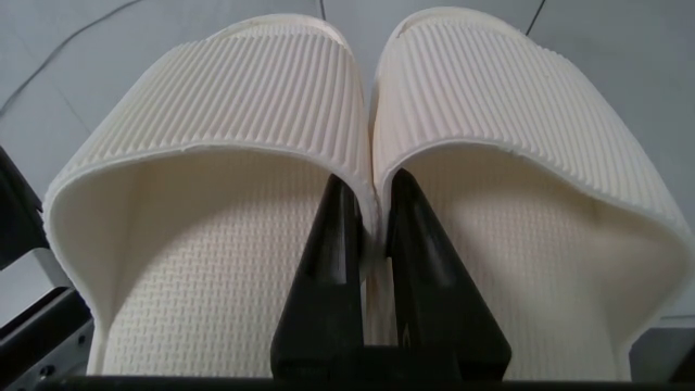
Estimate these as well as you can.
How far is it from pixel x=416, y=28 over to pixel x=62, y=236?
(a) 0.154 meters (b) 0.052 meters (c) 0.030 meters (d) 0.090 meters

a

What's the camera depth reading for pixel x=182, y=176?
(a) 0.124 meters (b) 0.207 meters

a

Pixel x=86, y=257 vs pixel x=416, y=28: is the first one nearer the camera?
(a) Yes (b) No

a

How far does pixel x=86, y=257 sit from pixel x=474, y=46?
(a) 0.160 meters (b) 0.299 meters

a

Work out how far pixel x=79, y=228 is from the camera's viewpoint.
(a) 0.062 meters (b) 0.114 meters

b

What's the as-the-crow-flies distance from pixel x=182, y=176 to pixel x=79, y=228?
(a) 0.024 meters (b) 0.036 meters (c) 0.053 meters (d) 0.078 meters

b

Does pixel x=62, y=236 or pixel x=474, y=46 sit farther from the camera?
(a) pixel x=62, y=236 (b) pixel x=474, y=46

b

